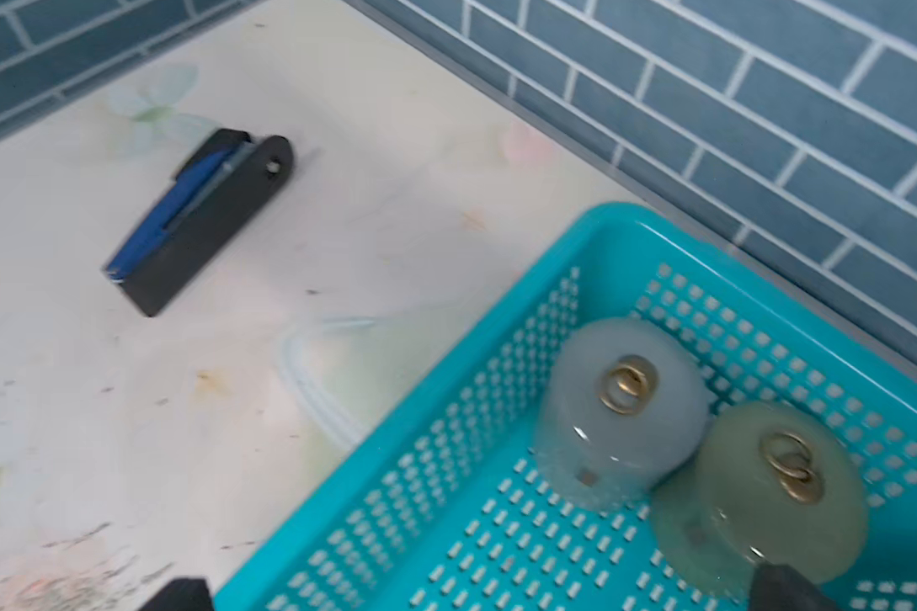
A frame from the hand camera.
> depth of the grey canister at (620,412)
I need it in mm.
287 millimetres
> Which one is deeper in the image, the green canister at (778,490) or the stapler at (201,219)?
the stapler
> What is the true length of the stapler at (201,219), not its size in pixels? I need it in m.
0.148 metres
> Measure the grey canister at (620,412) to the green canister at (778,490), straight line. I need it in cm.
8.1 centimetres
